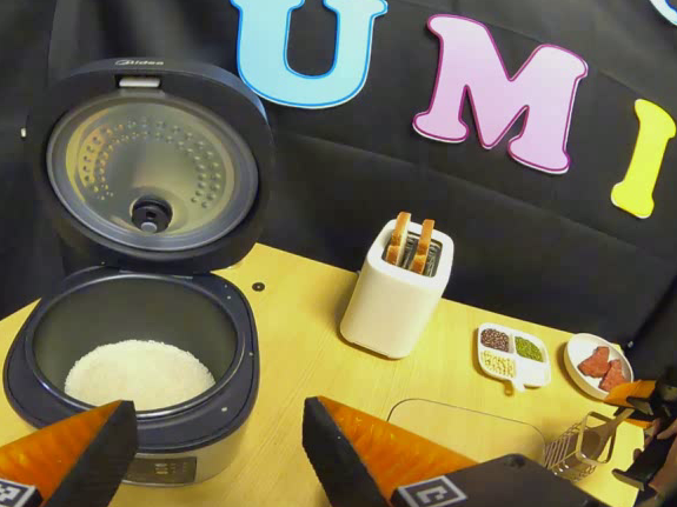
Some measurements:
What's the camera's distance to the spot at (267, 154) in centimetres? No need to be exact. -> ~29cm
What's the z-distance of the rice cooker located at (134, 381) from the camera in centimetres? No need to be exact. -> ~33cm
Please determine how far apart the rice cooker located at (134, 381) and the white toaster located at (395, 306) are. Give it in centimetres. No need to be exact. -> ~34cm
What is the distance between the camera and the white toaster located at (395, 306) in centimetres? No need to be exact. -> ~51cm
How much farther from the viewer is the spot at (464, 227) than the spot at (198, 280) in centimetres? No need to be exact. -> ~36cm
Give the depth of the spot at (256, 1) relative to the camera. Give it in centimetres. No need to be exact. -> ~60cm
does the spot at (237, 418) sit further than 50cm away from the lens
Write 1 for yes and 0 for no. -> 0
